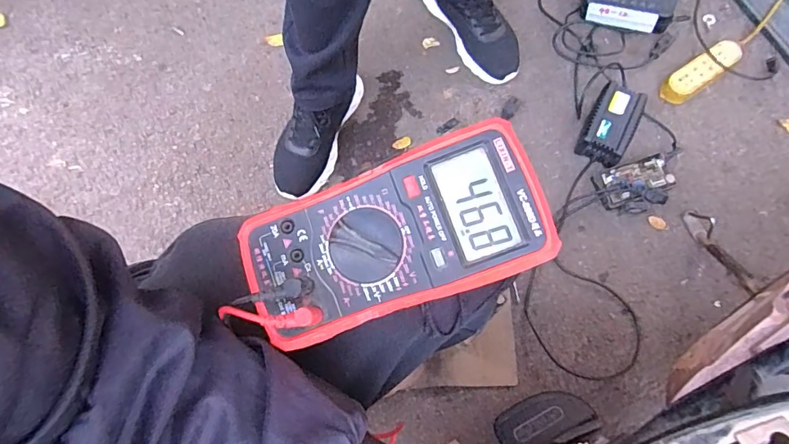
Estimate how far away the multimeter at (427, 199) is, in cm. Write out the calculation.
Edges: (251, 291), (540, 182)
Physical size ≈ 18.4 cm
Size in the image = √((540 - 251)² + (291 - 182)²) = 309 px
Focal length ≈ 480 px
Distance = focal length × physical size / size in the image = 480 × 18.4 / 309 = 28.6 cm
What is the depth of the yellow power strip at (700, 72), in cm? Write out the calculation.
Edges: (662, 99), (738, 43)
Physical size ≈ 18.1 cm
Size in the image = √((738 - 662)² + (99 - 43)²) = 94 px
Distance = focal length × physical size / size in the image = 480 × 18.1 / 94 = 92.4 cm
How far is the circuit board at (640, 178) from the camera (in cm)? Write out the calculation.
Edges: (600, 199), (675, 176)
Physical size ≈ 14.0 cm
Size in the image = √((675 - 600)² + (199 - 176)²) = 78 px
Distance = focal length × physical size / size in the image = 480 × 14.0 / 78 = 86.2 cm
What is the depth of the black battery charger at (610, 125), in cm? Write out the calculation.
Edges: (627, 88), (593, 161)
Physical size ≈ 14.7 cm
Size in the image = √((627 - 593)² + (161 - 88)²) = 81 px
Distance = focal length × physical size / size in the image = 480 × 14.7 / 81 = 87.1 cm
